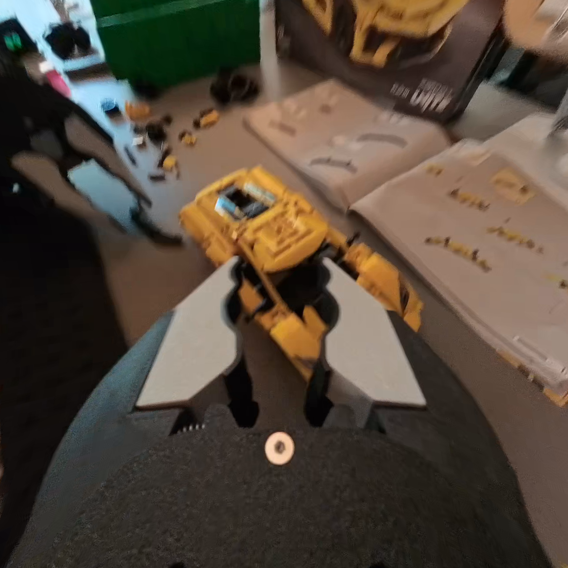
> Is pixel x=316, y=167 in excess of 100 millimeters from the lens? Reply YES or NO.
YES
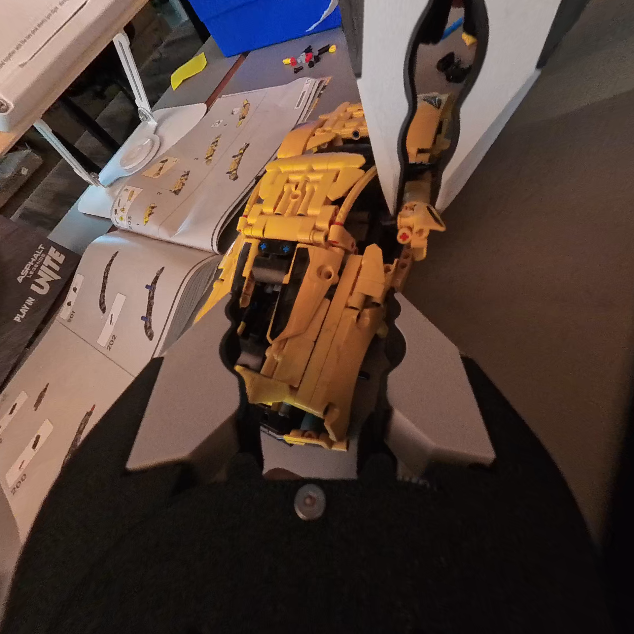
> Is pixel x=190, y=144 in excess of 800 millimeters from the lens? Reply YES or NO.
NO
